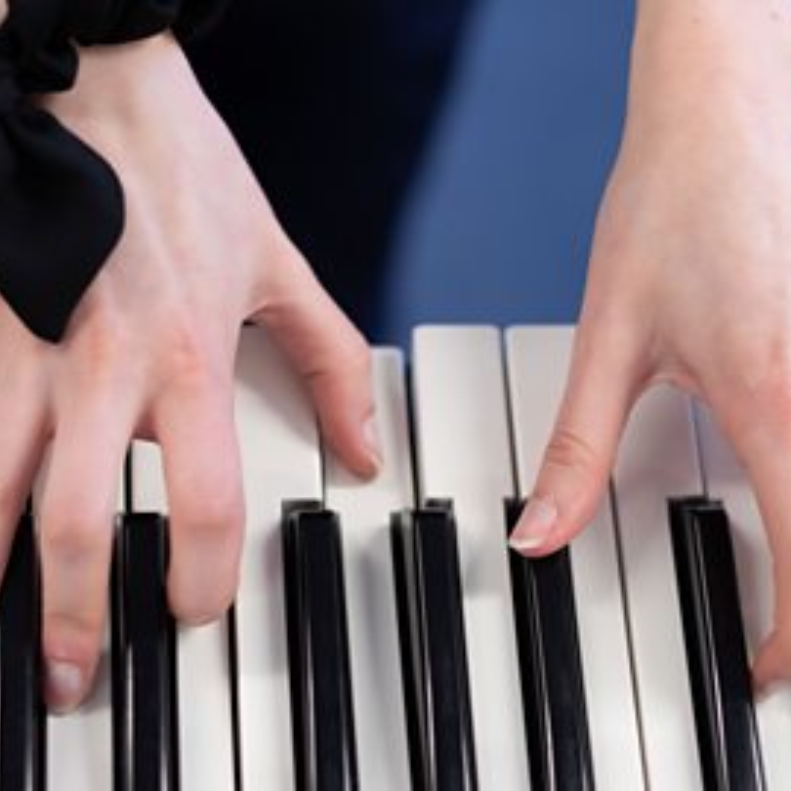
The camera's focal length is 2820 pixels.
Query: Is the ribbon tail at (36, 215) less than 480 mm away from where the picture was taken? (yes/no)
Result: No
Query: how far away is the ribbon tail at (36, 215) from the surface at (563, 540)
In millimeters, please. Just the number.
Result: 139
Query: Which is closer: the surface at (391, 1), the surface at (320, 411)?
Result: surface at (320, 411)
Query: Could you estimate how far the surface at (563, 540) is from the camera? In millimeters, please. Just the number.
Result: 640
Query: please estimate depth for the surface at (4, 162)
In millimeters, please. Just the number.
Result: 609
